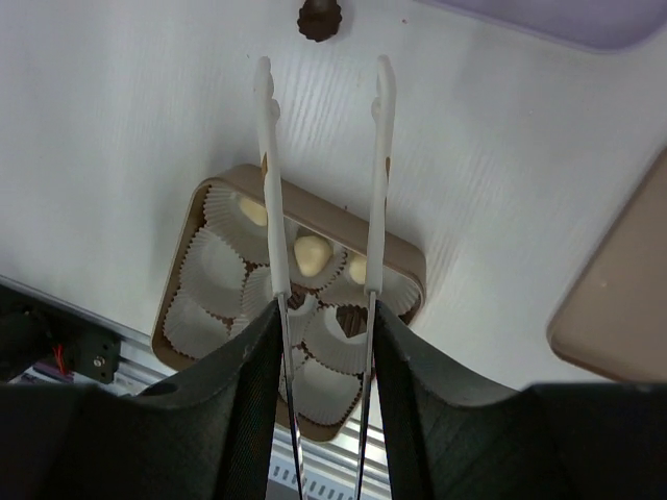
The depth of point (188,19) is 0.300 m.
The straight-line distance between point (336,143) and point (64,151) is 0.252 m.
The camera's distance to point (637,253) comes out to 0.293 m.
Between point (591,131) and point (146,358), the distance is 0.458 m.
Looking at point (336,143) and point (146,358), what sits nearer the lens is point (336,143).
Of point (591,131) and point (113,115), the camera is closer to point (591,131).
A string stretched from point (637,253) to point (113,115) would measure 0.427 m.
Point (64,151) appears at a camera distance of 0.365 m.
